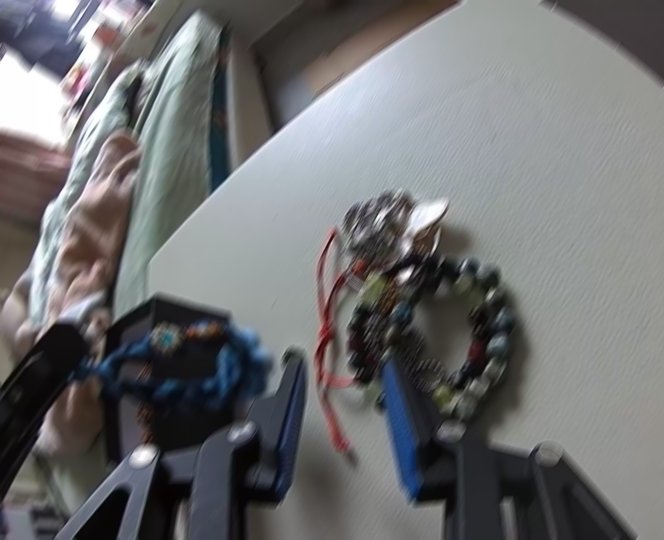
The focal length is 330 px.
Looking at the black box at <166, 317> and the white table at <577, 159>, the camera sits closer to the white table.
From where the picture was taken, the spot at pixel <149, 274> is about 33.2 cm away.
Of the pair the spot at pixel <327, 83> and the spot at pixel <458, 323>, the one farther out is the spot at pixel <327, 83>.
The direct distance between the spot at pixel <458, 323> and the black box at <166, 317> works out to 16.0 cm.
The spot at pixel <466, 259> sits 13.5 cm from the camera.
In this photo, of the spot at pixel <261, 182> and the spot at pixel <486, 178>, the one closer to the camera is the spot at pixel <486, 178>.
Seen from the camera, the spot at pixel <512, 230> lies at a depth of 12.4 cm.
